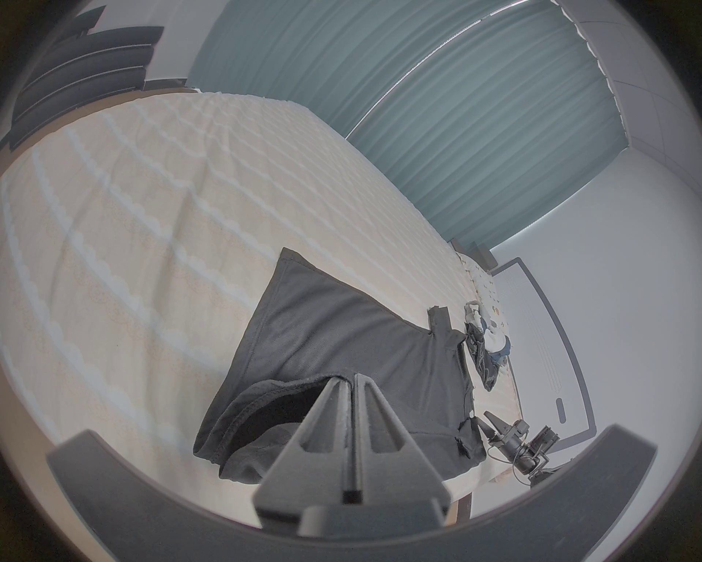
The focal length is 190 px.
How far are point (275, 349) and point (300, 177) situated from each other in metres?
0.387

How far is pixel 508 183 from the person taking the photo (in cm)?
124.0

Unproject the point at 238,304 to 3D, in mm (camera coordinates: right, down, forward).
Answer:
(-122, 25, 188)

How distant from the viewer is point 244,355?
0.164 metres

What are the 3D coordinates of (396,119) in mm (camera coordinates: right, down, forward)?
(344, -1210, 1121)

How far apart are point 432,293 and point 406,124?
133.9 cm

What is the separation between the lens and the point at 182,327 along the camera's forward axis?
0.451ft

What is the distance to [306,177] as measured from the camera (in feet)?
1.375

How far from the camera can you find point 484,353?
59.5 cm

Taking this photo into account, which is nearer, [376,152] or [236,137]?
[236,137]

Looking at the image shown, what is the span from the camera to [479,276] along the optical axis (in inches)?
48.74

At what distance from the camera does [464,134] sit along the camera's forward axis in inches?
42.92

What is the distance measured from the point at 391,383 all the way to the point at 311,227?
0.986ft

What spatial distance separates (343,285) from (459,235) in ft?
6.052

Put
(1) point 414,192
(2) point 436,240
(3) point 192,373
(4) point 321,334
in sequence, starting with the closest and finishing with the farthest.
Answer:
(3) point 192,373 → (4) point 321,334 → (2) point 436,240 → (1) point 414,192

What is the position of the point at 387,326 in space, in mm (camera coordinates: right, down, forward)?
(66, 80, 329)

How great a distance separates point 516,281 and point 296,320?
1.829 m

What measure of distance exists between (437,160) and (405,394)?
1.645m

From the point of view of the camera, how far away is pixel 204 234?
7.58 inches

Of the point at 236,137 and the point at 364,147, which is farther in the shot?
the point at 364,147

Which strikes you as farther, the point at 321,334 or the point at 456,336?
the point at 456,336

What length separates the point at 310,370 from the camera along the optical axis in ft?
0.648

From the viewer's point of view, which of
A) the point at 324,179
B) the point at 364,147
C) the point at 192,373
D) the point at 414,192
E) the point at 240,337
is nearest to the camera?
the point at 192,373
